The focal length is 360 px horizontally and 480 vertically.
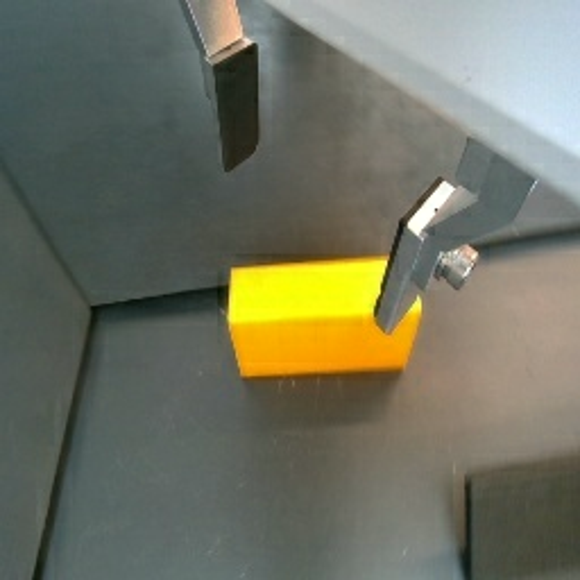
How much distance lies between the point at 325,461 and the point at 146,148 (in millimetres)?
186

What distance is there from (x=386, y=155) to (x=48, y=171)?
22.6cm

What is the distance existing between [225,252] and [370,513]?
0.147m

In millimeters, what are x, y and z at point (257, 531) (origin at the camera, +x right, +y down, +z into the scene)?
(-13, 91, 180)

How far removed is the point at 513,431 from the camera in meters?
0.194

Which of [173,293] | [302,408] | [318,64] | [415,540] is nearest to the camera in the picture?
[415,540]

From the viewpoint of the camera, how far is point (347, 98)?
0.235m

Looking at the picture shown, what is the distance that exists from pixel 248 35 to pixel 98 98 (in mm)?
103

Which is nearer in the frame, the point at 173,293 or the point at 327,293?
the point at 327,293

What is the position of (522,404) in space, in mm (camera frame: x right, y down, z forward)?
(137, 48, 201)

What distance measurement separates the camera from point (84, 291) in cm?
24.1

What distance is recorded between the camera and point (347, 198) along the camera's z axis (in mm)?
240

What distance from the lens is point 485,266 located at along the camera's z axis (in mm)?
249

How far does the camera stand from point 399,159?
23.9 centimetres

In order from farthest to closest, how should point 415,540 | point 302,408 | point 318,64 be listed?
point 318,64 > point 302,408 > point 415,540

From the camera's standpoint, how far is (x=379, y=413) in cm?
20.4

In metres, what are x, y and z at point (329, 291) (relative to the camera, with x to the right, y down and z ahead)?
(0.024, 0.000, 0.188)

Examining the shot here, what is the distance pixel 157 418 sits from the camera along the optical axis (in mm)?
212

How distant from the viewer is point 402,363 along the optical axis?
211 millimetres

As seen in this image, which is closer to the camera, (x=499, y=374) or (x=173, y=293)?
(x=499, y=374)

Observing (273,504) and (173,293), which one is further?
(173,293)

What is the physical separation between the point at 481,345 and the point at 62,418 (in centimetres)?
25.4
